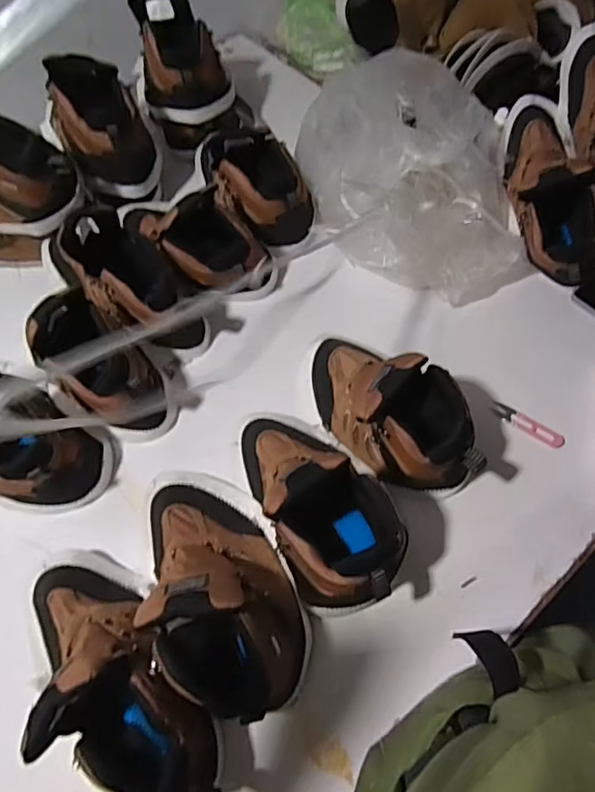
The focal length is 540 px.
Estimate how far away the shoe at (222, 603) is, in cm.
57.4
